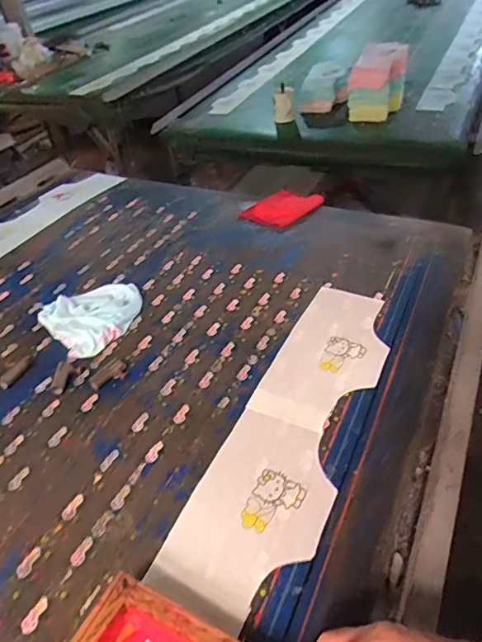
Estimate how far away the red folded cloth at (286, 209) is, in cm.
114.6
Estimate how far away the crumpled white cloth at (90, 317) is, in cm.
89.4
